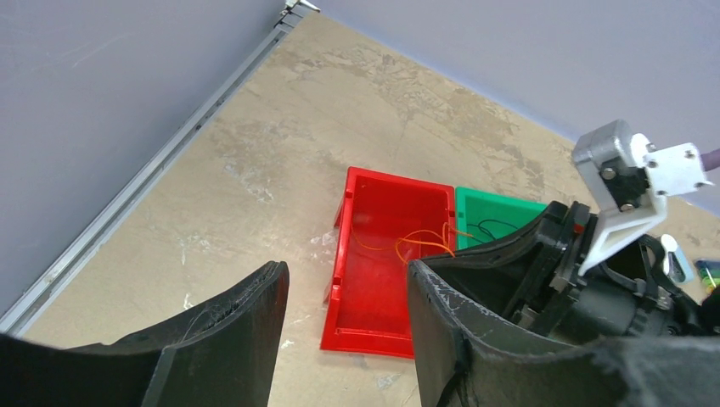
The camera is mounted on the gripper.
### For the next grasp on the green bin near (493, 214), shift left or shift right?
right

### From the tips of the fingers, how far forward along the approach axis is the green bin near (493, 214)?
Approximately 198 millimeters.

